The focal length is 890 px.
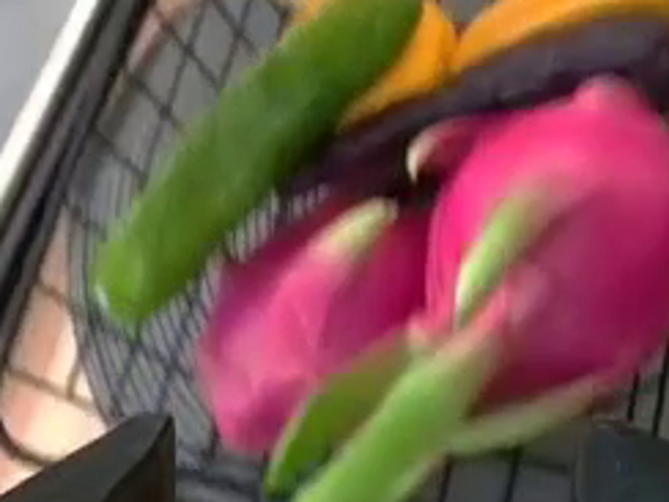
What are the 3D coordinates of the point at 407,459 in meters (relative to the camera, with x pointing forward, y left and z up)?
(0.231, -0.019, -0.055)

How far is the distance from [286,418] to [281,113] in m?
0.106

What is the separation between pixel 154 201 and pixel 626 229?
154 mm

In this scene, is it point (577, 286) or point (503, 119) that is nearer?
point (577, 286)

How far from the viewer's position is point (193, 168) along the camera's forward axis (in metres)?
0.307

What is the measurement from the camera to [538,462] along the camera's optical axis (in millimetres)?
355

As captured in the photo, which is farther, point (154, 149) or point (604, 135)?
point (154, 149)

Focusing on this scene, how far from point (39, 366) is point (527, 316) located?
25.7 centimetres

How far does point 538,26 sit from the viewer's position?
0.348 metres

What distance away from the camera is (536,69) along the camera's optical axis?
32.0 cm

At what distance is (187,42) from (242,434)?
8.72 inches

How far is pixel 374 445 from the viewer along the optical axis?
22.9cm

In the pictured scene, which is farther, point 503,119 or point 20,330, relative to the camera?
point 20,330

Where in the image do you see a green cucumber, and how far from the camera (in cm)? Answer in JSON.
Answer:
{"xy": [239, 149], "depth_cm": 31.0}

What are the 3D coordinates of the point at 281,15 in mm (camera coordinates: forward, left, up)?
(454, 27, 118)

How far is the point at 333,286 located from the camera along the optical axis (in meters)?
0.302

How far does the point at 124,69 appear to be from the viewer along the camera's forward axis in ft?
1.501

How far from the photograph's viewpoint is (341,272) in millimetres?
303
